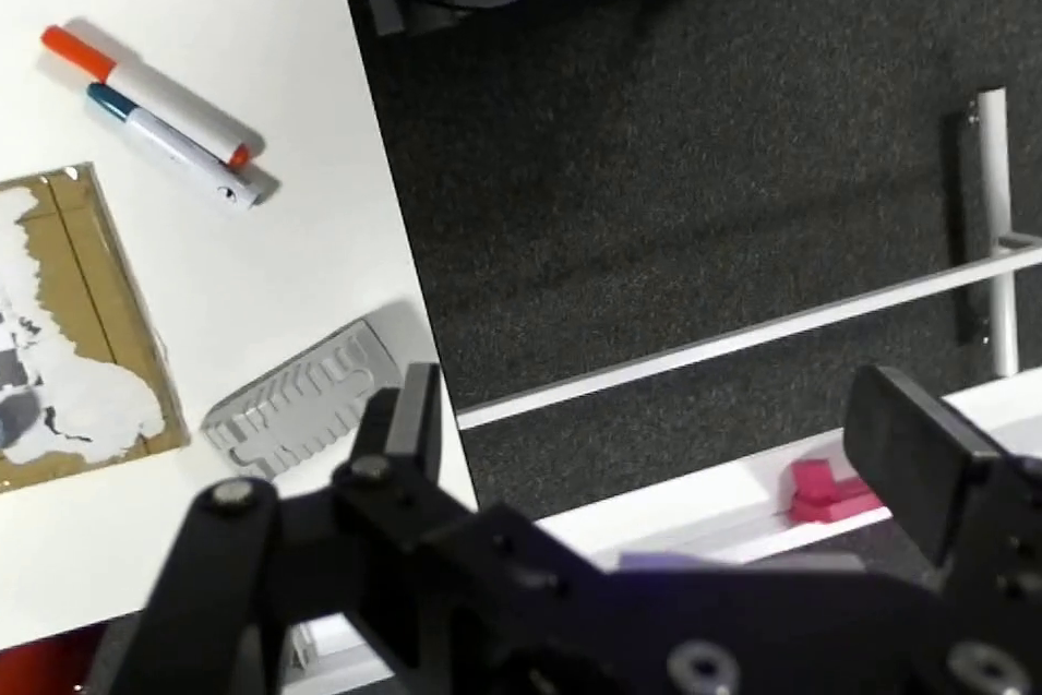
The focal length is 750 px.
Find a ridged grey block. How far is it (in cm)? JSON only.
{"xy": [307, 400], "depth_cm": 50.5}
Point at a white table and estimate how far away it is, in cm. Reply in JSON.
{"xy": [280, 270], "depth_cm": 53.6}
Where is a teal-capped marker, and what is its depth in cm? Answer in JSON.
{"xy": [189, 152], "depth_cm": 49.3}
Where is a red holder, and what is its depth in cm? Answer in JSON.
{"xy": [829, 494], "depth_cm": 69.5}
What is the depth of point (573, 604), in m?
0.083
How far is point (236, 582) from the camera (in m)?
0.089
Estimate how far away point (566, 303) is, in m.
1.368
